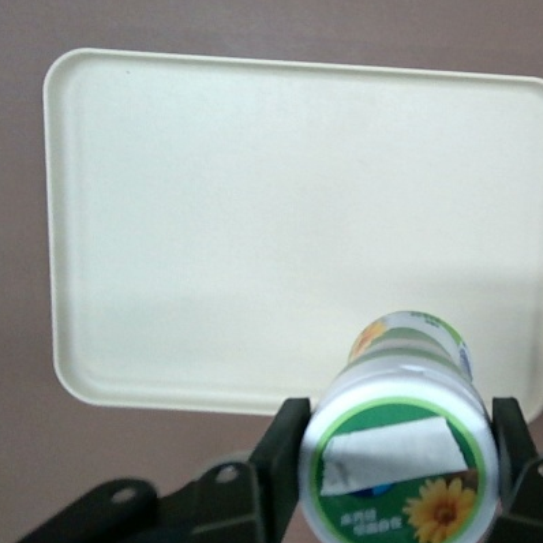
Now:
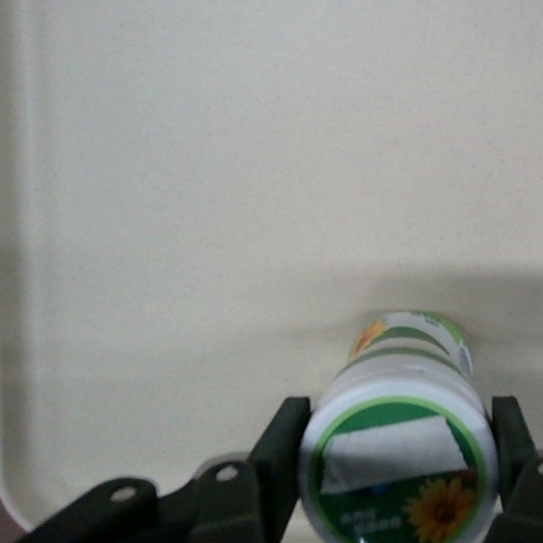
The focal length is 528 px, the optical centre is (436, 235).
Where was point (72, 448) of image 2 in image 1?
[92, 352]
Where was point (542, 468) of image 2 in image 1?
on the gripper
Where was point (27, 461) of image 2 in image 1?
[68, 358]
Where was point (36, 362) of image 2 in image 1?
[72, 303]
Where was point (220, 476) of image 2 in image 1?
on the gripper
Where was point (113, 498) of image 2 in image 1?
on the gripper
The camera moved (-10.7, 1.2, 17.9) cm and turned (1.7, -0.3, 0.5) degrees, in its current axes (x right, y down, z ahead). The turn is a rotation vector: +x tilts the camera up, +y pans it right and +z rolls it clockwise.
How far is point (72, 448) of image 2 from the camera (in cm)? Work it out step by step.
Same point in image 1: (92, 352)
Lens distortion: small
With the camera's turn undone = (92, 352) rotated by (-1.7, 0.3, -0.5) degrees = (95, 371)
Disparity in y = 371 − 448 = -77 px
Pixels from centre = 371 − 235 = 136 px
Depth = (focal length × move down − pixels from centre × move ahead) / disparity = (528 × 1.2 − 136 × 17.9) / (-77) = (633.6 − 2434.4) / (-77) = -1800.8 / (-77) = 23.4 cm
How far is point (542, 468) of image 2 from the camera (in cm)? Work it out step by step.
Same point in image 1: it moves with the camera, so can't triangulate
Depth ≈ 10.5 cm
